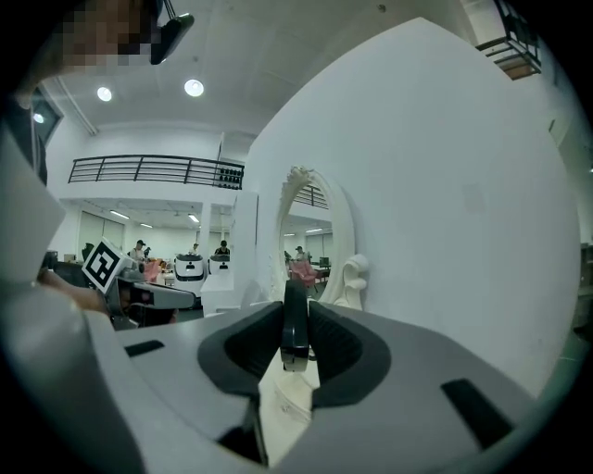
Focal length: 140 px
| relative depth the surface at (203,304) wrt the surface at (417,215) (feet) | 3.2 |
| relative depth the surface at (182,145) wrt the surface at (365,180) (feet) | 8.7 |
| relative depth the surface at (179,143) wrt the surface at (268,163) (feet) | 5.3 |
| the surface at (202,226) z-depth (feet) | 9.7 |
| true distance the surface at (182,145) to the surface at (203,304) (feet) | 14.9 |
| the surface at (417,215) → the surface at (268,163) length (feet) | 4.7 |
